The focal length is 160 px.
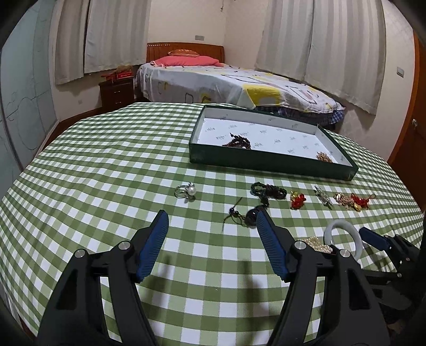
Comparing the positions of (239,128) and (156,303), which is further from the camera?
(239,128)

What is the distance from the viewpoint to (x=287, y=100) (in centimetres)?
70.5

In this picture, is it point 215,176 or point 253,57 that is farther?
point 253,57

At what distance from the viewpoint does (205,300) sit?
0.353 feet

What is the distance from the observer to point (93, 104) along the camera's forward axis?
1762 millimetres

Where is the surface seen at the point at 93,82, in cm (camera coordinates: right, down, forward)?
(-166.8, -124.6, 157.1)

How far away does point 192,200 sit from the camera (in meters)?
0.198

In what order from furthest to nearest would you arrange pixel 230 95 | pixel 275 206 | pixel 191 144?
1. pixel 230 95
2. pixel 191 144
3. pixel 275 206

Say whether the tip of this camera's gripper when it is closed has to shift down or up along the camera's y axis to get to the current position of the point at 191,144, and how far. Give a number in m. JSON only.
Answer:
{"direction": "up", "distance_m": 0.073}

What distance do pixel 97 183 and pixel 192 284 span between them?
0.632 ft

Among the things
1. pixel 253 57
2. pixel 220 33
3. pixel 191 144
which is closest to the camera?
pixel 191 144

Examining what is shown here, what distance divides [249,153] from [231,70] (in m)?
1.613

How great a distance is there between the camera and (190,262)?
13.6 cm

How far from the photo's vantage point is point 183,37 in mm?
1945

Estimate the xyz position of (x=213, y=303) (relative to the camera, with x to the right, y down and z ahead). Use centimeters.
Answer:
(0.0, 11.2, 10.6)

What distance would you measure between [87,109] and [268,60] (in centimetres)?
263.3

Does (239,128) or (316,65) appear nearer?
(239,128)

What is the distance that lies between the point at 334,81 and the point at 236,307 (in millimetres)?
1910

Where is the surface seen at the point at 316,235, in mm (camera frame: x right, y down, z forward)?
(127, 79, 163)

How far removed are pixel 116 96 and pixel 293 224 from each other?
223.4 centimetres

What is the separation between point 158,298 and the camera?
0.103 meters

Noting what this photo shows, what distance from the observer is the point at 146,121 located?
380mm

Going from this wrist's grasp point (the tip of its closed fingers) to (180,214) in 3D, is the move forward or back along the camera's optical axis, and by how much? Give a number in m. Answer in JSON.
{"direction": "forward", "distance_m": 0.049}

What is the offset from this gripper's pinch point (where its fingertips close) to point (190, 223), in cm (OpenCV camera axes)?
(-2.5, 2.2, 4.2)

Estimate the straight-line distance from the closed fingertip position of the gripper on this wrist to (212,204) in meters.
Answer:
0.065

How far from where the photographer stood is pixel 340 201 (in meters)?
0.207

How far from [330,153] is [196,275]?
1.310ft
